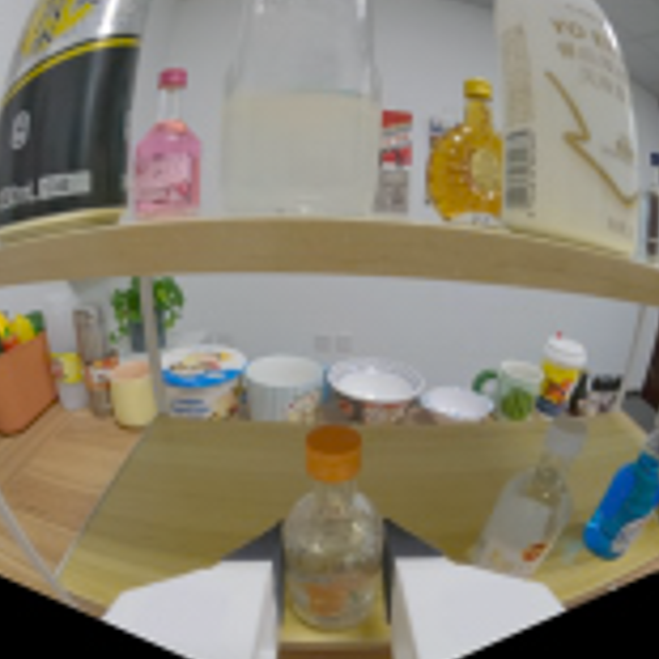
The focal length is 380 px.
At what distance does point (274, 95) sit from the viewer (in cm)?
7.7

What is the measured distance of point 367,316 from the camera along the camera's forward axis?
6.536 feet

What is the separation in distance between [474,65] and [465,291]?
134.4cm

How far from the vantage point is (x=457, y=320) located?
2010mm

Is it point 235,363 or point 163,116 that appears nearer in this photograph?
point 163,116

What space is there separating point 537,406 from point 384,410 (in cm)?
33.5

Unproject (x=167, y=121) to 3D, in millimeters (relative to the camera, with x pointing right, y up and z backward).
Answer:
(-94, 124, -178)

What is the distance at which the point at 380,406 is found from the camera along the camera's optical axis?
1.656 feet

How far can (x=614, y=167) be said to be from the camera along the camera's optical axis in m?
0.07

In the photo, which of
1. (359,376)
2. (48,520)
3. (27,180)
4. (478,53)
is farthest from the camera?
(478,53)

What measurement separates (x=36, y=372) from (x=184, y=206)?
55.2 centimetres

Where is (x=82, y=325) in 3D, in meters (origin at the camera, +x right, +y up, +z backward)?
(-0.397, 0.011, -0.506)

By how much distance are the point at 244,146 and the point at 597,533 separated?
0.844ft

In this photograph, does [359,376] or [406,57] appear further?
[406,57]

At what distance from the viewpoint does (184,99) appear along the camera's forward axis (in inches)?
62.93

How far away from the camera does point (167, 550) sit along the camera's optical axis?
0.17 m

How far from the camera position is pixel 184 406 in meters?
0.49

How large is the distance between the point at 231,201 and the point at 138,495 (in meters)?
0.21

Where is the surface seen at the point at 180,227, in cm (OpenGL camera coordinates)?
(-2.9, 2.0, -6.6)

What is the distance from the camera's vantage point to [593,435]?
28.2 centimetres

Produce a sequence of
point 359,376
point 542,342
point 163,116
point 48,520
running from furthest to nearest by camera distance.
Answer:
point 542,342 > point 359,376 > point 48,520 > point 163,116

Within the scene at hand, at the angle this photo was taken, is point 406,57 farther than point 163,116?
Yes

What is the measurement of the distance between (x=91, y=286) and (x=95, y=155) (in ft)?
4.74
